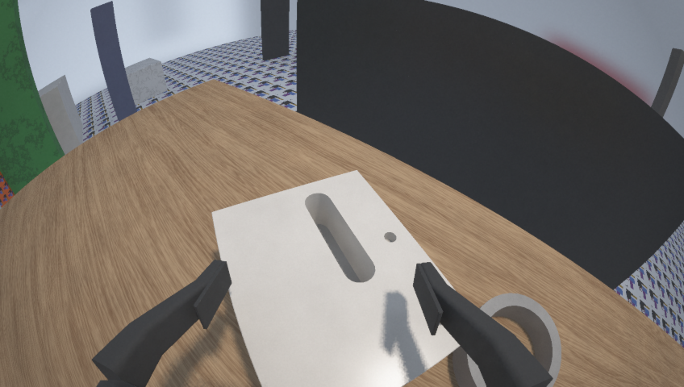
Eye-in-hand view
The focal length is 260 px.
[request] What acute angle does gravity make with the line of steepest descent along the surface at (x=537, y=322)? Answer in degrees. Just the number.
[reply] 1
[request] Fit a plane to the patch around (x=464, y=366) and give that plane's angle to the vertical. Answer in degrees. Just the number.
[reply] 0
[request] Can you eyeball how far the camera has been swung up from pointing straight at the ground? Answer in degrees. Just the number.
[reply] 46
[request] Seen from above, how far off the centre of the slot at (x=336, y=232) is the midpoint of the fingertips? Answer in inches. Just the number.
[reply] 1.8
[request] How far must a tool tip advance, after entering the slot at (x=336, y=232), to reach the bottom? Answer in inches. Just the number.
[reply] 1.5
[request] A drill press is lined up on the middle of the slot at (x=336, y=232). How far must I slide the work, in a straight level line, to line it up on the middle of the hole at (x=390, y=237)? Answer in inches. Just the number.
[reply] 1.4
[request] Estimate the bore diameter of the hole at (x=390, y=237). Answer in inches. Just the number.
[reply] 0.3
